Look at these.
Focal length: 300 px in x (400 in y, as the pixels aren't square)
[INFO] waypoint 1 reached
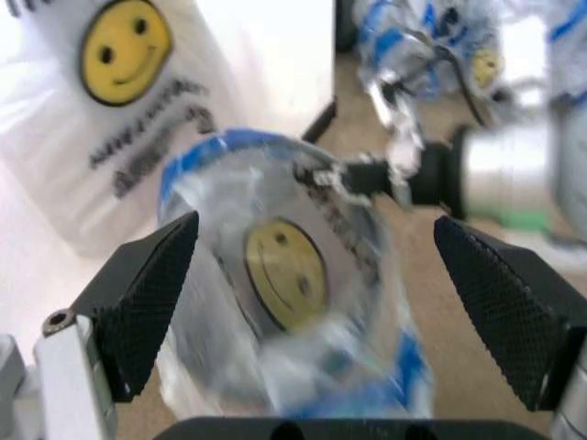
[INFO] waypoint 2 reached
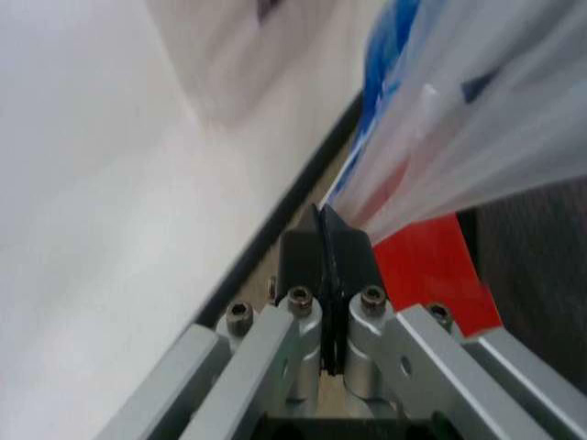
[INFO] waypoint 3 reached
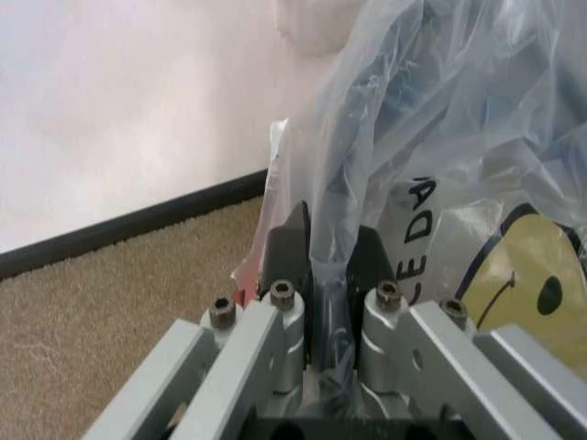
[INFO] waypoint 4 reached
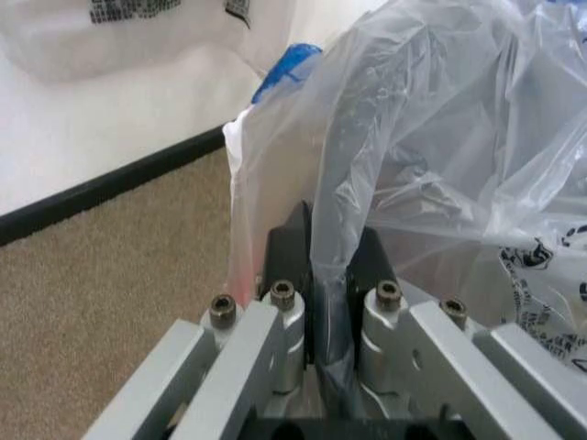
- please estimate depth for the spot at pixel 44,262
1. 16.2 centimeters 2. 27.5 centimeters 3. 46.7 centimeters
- 3. 46.7 centimeters
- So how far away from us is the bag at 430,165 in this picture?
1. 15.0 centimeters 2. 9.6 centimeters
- 1. 15.0 centimeters
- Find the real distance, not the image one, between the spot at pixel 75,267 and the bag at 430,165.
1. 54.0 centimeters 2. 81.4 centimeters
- 1. 54.0 centimeters
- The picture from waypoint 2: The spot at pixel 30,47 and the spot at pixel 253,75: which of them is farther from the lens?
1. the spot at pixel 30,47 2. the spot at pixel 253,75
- 2. the spot at pixel 253,75
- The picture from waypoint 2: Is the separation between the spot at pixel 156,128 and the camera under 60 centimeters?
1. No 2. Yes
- 2. Yes
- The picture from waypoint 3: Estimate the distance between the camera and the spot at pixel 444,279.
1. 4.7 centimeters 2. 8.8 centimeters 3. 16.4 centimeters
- 3. 16.4 centimeters
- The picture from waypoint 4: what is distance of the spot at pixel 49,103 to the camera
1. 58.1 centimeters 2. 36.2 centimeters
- 2. 36.2 centimeters
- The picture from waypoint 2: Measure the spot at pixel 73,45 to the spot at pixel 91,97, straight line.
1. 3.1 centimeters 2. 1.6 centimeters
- 1. 3.1 centimeters
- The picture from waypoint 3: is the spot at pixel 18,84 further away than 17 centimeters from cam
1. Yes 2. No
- 1. Yes
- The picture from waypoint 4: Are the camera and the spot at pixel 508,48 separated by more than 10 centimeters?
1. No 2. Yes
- 2. Yes
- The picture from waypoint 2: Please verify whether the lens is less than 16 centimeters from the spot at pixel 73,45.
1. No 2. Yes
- 1. No
